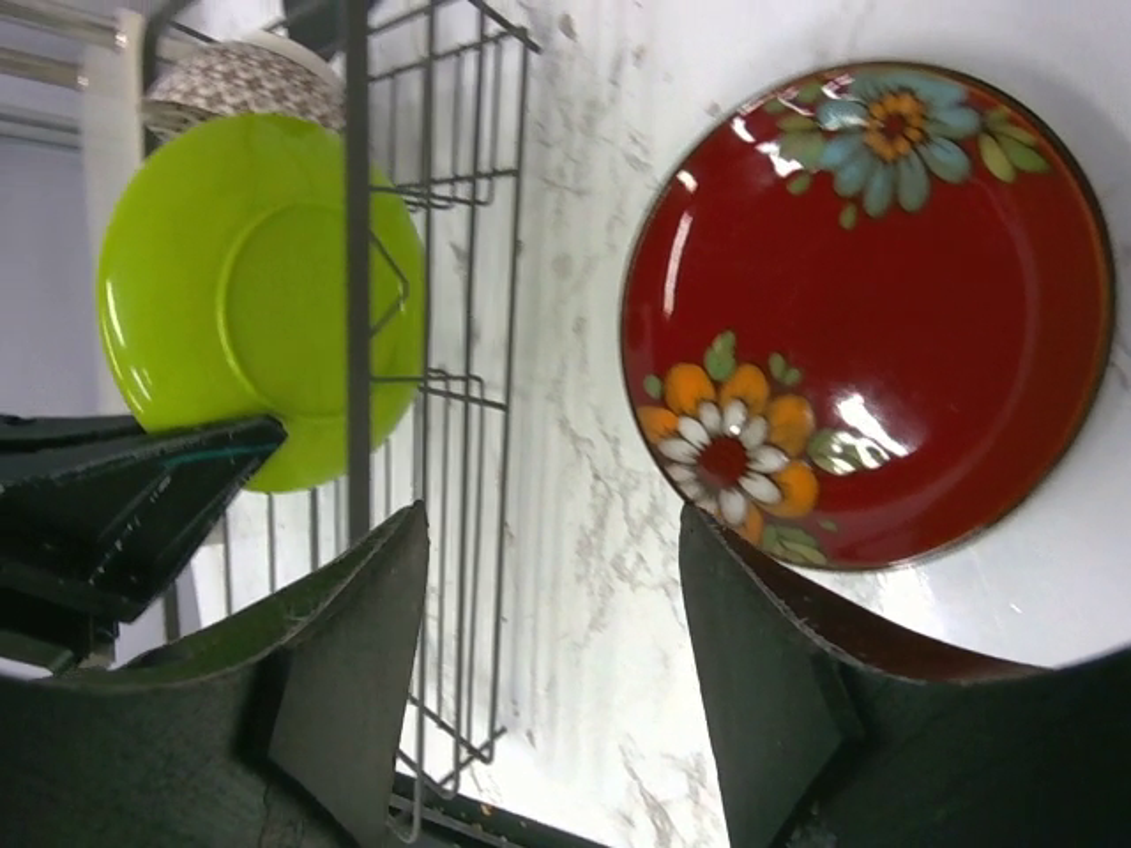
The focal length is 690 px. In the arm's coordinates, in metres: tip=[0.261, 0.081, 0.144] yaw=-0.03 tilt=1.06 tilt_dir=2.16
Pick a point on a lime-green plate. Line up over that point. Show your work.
Lime-green plate: pixel (221, 269)
Going straight down, the gripper lands at: (819, 465)
Offset right in the image ≈ -0.160 m
Offset up in the image ≈ 0.070 m
Image right, in the arm's axes = (cos(yaw), sin(yaw)) = (cos(-0.03), sin(-0.03)) = (1.000, -0.030)
Image up, in the arm's axes = (-sin(yaw), cos(yaw)) = (0.030, 1.000)
Move = offset right × image right + offset up × image up = -0.160 × (1.000, -0.030) + 0.070 × (0.030, 1.000) = (-0.158, 0.075) m
New position = tip + move = (0.261, 0.081) + (-0.158, 0.075) = (0.103, 0.156) m
Length of the move = √((-0.158)² + 0.075²) = 0.175 m
Lined up already (within 0.02 m)? 0.175 ≥ 0.02, so no
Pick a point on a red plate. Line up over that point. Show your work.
Red plate: pixel (866, 331)
Going straight down, the gripper lands at: (819, 465)
Offset right in the image ≈ 0.015 m
Offset up in the image ≈ 0.044 m
Image right, in the arm's axes = (cos(yaw), sin(yaw)) = (cos(-0.03), sin(-0.03)) = (1.000, -0.030)
Image up, in the arm's axes = (-sin(yaw), cos(yaw)) = (0.030, 1.000)
Move = offset right × image right + offset up × image up = 0.015 × (1.000, -0.030) + 0.044 × (0.030, 1.000) = (0.016, 0.044) m
New position = tip + move = (0.261, 0.081) + (0.016, 0.044) = (0.277, 0.125) m
Length of the move = √(0.016² + 0.044²) = 0.047 m
Lined up already (within 0.02 m)? 0.047 ≥ 0.02, so no
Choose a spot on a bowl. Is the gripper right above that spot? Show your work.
Bowl: pixel (257, 75)
Going straight down, the gripper lands at: (819, 465)
Offset right in the image ≈ -0.218 m
Offset up in the image ≈ 0.168 m
Image right, in the arm's axes = (cos(yaw), sin(yaw)) = (cos(-0.03), sin(-0.03)) = (1.000, -0.030)
Image up, in the arm's axes = (-sin(yaw), cos(yaw)) = (0.030, 1.000)
Move = offset right × image right + offset up × image up = -0.218 × (1.000, -0.030) + 0.168 × (0.030, 1.000) = (-0.213, 0.175) m
New position = tip + move = (0.261, 0.081) + (-0.213, 0.175) = (0.048, 0.256) m
Length of the move = √((-0.213)² + 0.175²) = 0.276 m
Lined up (within 0.02 m)? 0.276 ≥ 0.02, so no
